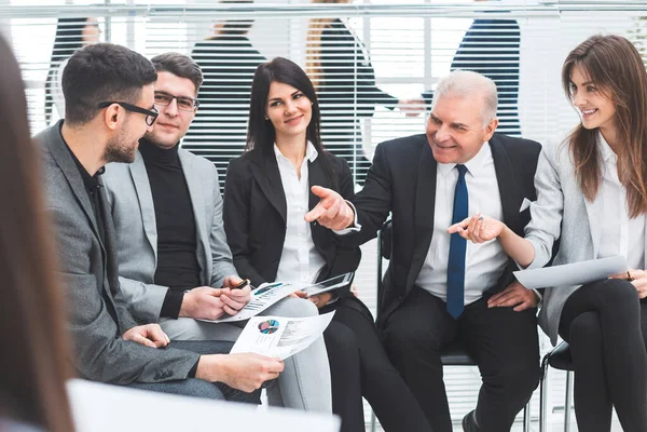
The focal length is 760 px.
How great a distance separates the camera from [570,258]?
98.9 inches

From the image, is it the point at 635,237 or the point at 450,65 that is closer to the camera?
the point at 635,237

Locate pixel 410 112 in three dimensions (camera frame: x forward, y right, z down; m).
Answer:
(3.41, 0.39, -0.46)

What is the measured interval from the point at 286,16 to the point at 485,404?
1.87 m

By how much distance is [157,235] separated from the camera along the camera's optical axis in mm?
2377

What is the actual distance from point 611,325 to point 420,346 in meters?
0.57

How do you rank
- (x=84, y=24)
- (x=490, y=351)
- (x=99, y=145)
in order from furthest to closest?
1. (x=84, y=24)
2. (x=490, y=351)
3. (x=99, y=145)

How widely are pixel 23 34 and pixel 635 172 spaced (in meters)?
2.58

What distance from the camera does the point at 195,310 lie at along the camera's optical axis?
2.19m

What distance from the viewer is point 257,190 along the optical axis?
2.62 m

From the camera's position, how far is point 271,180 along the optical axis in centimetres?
263

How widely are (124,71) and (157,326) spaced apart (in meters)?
0.69

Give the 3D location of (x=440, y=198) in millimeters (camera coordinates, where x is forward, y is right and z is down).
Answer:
(2586, 400, -61)

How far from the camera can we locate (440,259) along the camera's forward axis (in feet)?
8.39

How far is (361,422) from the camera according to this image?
225 centimetres

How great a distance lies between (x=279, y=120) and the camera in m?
2.67

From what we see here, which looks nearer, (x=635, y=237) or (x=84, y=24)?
(x=635, y=237)

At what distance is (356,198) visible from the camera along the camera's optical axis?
8.73 feet

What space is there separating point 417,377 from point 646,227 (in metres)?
0.90

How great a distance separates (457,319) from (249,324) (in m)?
0.79

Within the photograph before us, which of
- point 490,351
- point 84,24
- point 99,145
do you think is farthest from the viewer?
point 84,24

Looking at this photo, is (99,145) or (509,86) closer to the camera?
(99,145)

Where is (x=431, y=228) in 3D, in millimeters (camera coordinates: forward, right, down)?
(2543, 365, 42)
